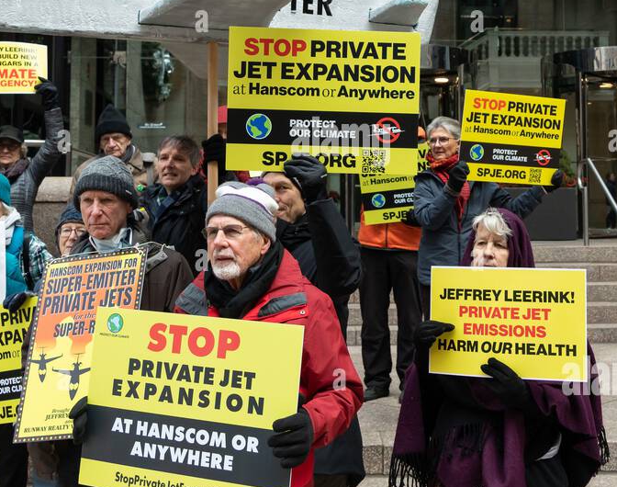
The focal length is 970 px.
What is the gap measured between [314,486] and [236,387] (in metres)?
1.03

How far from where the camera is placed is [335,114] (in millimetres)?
4466

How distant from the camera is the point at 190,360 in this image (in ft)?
10.2

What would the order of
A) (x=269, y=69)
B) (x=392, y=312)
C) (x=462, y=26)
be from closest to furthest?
(x=269, y=69)
(x=392, y=312)
(x=462, y=26)

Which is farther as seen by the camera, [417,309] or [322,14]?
[417,309]

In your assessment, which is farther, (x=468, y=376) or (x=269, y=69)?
(x=269, y=69)

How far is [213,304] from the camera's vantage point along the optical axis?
3320mm

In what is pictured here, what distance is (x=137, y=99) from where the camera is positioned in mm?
14434

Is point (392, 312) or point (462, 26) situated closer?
point (392, 312)

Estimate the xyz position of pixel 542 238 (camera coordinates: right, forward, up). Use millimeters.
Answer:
(3178, 13133, 70)

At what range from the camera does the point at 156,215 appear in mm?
5402

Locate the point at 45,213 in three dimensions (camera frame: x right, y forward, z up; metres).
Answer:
(-2.32, 8.68, 0.27)

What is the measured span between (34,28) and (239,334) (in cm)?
279

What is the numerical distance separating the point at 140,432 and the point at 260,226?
30.3 inches

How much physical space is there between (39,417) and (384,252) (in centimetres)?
368

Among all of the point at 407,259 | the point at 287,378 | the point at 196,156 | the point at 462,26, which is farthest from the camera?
the point at 462,26

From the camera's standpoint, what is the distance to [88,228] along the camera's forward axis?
4083mm

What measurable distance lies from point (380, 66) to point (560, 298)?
5.19ft

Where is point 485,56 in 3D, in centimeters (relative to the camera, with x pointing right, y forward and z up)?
(278, 1507, 294)

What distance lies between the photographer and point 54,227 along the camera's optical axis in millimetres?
8633

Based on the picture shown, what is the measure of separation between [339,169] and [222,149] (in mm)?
684

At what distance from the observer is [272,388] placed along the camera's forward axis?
9.87 ft

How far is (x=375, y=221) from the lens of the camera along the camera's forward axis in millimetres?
6765
